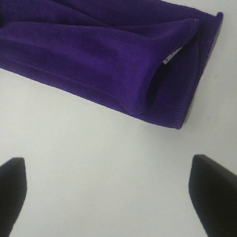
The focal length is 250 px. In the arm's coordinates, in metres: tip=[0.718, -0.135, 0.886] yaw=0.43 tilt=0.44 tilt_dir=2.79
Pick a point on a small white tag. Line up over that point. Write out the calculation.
Small white tag: at (173, 55)
Where the gripper would land: (142, 138)
Error right in the picture ≈ 0.025 m
Error up in the picture ≈ 0.073 m
Picture right, in the arm's axes = (cos(yaw), sin(yaw)) = (cos(0.43), sin(0.43)) = (0.909, 0.417)
Picture up, in the arm's axes = (-sin(yaw), cos(yaw)) = (-0.417, 0.909)
Move = error right × picture right + error up × picture up = 0.025 × (0.909, 0.417) + 0.073 × (-0.417, 0.909) = (-0.008, 0.077) m
New position = tip + move = (0.718, -0.135) + (-0.008, 0.077) = (0.710, -0.058) m
Distance to move = √((-0.008)² + 0.077²) = 0.077 m
Lined up before the move (within 0.02 m)? 0.077 ≥ 0.02, so no
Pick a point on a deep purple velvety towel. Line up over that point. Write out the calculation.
Deep purple velvety towel: at (72, 55)
Where the gripper would land: (142, 138)
Error right in the picture ≈ -0.066 m
Error up in the picture ≈ 0.075 m
Picture right, in the arm's axes = (cos(yaw), sin(yaw)) = (cos(0.43), sin(0.43)) = (0.909, 0.417)
Picture up, in the arm's axes = (-sin(yaw), cos(yaw)) = (-0.417, 0.909)
Move = error right × picture right + error up × picture up = -0.066 × (0.909, 0.417) + 0.075 × (-0.417, 0.909) = (-0.091, 0.041) m
New position = tip + move = (0.718, -0.135) + (-0.091, 0.041) = (0.627, -0.094) m
Distance to move = √((-0.091)² + 0.041²) = 0.100 m
Lined up before the move (within 0.02 m)? 0.100 ≥ 0.02, so no
